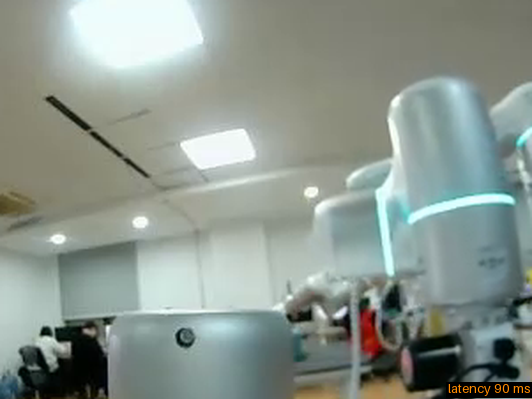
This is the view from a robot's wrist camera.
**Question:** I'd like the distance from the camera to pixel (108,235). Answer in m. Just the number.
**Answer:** 5.01

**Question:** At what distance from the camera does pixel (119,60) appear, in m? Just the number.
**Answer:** 2.05

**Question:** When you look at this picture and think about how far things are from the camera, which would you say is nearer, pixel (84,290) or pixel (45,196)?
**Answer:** pixel (45,196)

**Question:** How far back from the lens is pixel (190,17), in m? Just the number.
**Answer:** 1.88

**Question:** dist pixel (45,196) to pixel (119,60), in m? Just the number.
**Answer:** 2.50

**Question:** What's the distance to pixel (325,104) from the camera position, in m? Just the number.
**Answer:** 3.14

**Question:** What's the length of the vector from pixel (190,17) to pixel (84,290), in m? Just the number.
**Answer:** 4.56

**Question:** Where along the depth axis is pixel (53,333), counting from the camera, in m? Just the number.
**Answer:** 4.65

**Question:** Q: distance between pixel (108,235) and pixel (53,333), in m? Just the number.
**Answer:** 1.73

